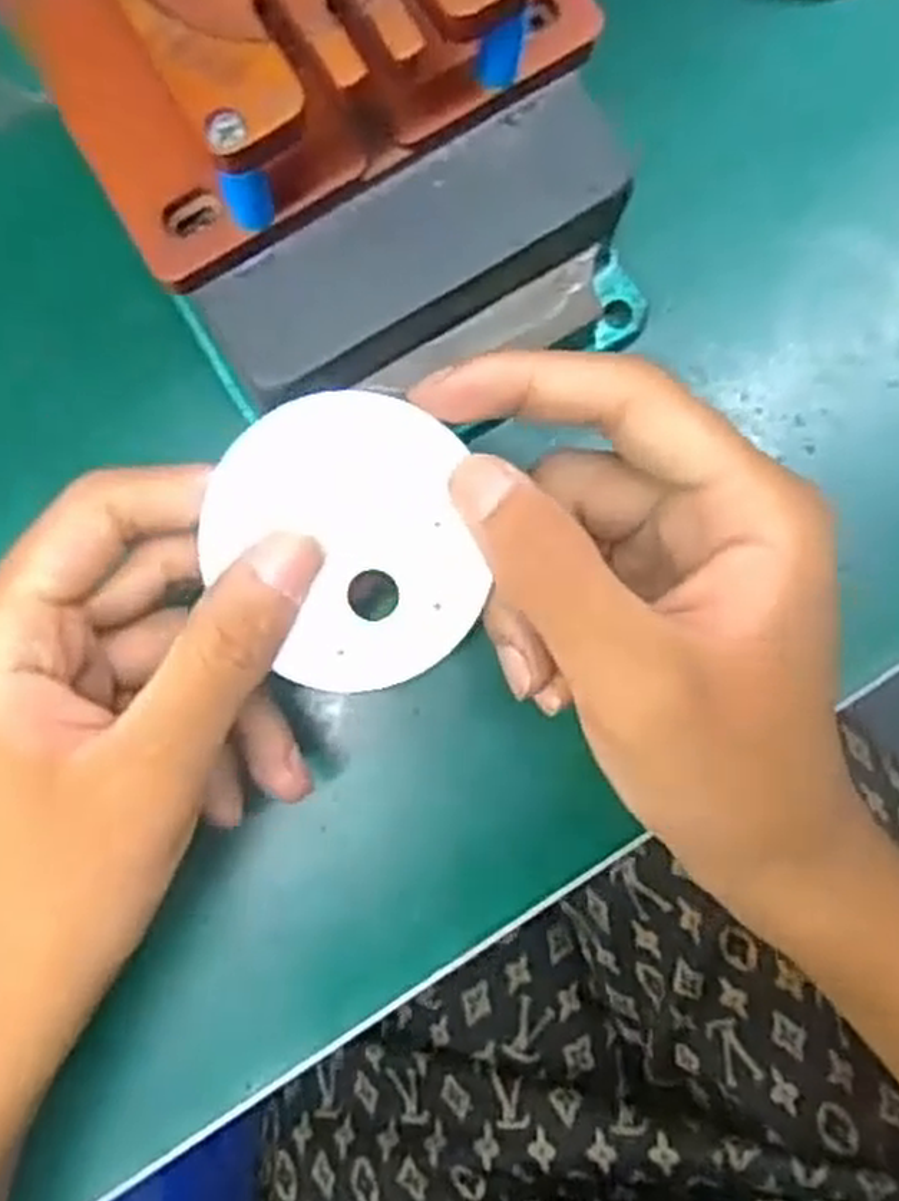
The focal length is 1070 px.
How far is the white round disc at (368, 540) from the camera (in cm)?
23.2
